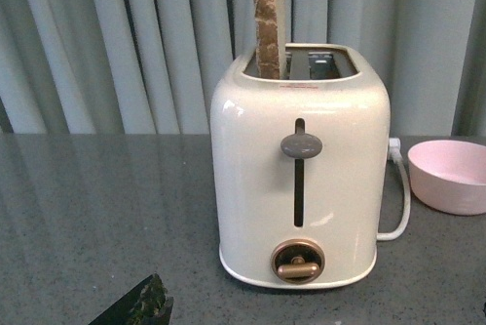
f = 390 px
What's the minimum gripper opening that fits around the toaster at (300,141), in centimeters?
About 11.9 cm.
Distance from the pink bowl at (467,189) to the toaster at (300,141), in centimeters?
About 24.3 cm.
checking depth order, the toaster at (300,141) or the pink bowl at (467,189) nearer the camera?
The toaster.
